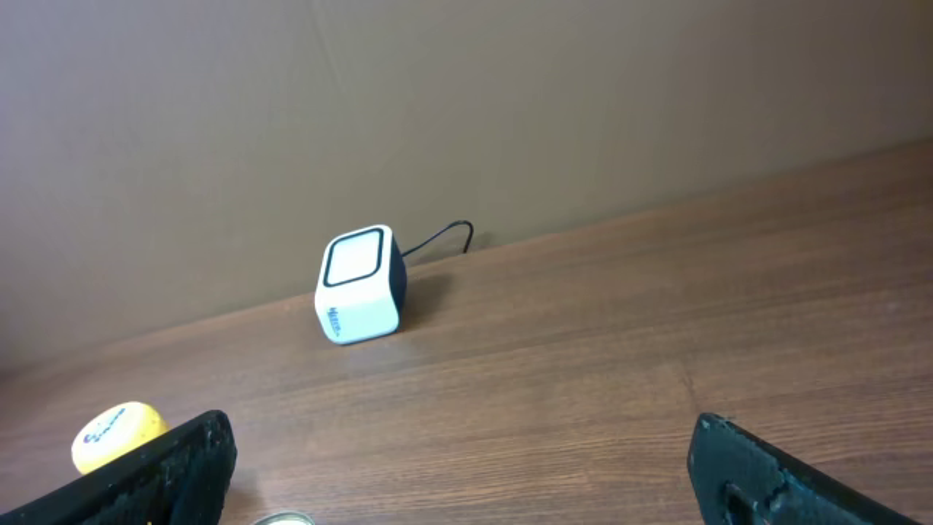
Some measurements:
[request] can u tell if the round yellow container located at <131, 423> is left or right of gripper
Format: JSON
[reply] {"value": "left"}
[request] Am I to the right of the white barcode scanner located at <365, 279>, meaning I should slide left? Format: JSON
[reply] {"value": true}
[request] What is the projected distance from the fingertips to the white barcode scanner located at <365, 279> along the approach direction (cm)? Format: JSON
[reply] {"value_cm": 38.4}
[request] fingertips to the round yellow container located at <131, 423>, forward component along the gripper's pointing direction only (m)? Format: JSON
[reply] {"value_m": 0.186}
